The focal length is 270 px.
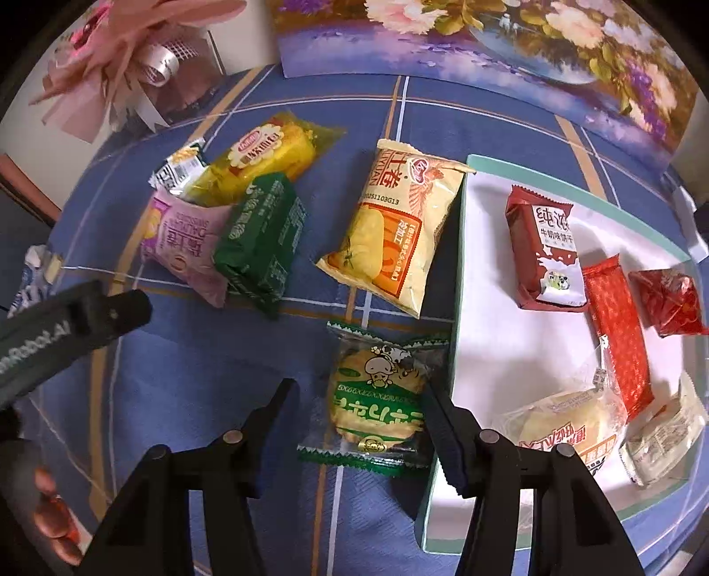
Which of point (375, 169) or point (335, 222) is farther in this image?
point (335, 222)

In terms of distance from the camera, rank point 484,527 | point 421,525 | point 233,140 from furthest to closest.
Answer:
point 233,140, point 421,525, point 484,527

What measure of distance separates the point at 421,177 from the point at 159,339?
0.200 metres

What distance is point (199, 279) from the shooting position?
0.465ft

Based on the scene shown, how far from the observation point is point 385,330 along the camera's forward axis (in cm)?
14.7

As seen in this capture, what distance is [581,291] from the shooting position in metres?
0.116

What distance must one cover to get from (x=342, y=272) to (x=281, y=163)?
0.087m

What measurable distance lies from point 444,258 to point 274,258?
9.8 centimetres

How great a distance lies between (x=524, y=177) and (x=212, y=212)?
19.9cm

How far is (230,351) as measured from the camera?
151 millimetres

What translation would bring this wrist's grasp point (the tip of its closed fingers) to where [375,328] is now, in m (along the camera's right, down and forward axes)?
(0.008, -0.027, 0.019)

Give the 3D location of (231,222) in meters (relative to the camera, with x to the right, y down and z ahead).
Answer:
(-0.067, -0.047, 0.127)

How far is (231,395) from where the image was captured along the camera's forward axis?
5.63 inches

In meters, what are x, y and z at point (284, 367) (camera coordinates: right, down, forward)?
(-0.041, 0.032, 0.146)

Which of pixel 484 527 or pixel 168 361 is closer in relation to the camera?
pixel 484 527

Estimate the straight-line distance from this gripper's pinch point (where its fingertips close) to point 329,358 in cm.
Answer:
2.6

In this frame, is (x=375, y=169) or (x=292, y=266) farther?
(x=292, y=266)

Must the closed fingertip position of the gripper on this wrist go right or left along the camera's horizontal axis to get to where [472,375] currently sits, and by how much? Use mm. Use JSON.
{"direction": "right", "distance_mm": 59}

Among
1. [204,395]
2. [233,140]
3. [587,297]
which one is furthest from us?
[233,140]

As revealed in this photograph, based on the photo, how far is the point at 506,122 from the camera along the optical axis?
19.2 centimetres

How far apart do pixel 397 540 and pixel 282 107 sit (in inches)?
14.73

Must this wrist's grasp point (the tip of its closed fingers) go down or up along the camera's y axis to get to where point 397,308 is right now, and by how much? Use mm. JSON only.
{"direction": "up", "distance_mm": 38}

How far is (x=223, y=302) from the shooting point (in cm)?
15.5

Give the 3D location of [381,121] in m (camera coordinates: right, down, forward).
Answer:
(0.020, -0.168, 0.198)

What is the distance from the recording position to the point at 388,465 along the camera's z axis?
11.5 cm

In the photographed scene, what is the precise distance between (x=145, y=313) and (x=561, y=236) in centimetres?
22.9

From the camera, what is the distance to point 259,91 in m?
0.240
